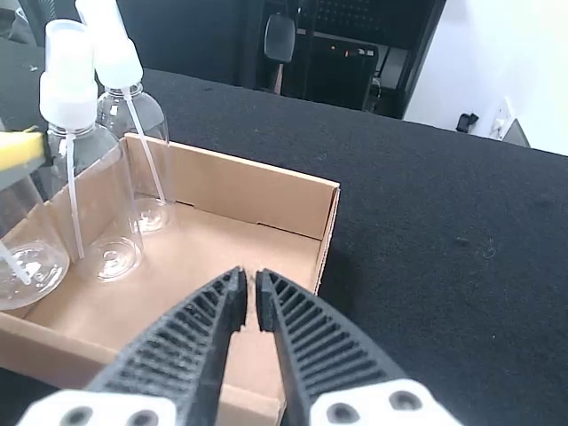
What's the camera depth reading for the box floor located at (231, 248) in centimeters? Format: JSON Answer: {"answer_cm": 27.4}
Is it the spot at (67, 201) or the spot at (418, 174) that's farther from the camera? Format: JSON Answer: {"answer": "spot at (418, 174)"}
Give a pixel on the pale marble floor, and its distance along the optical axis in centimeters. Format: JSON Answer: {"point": null, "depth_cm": null}
